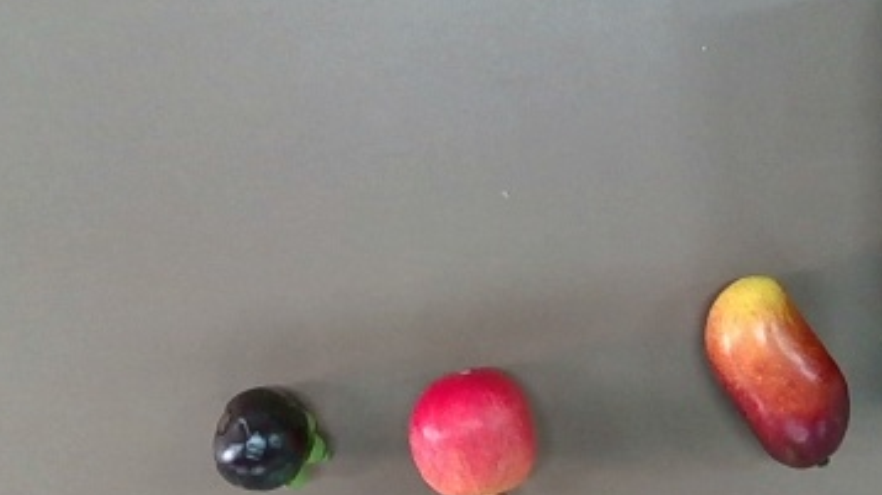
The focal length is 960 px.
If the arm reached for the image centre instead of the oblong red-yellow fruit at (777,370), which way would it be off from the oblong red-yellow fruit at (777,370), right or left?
left
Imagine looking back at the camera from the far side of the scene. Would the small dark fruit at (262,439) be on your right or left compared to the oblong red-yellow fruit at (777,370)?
right
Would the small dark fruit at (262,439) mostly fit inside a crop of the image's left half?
yes
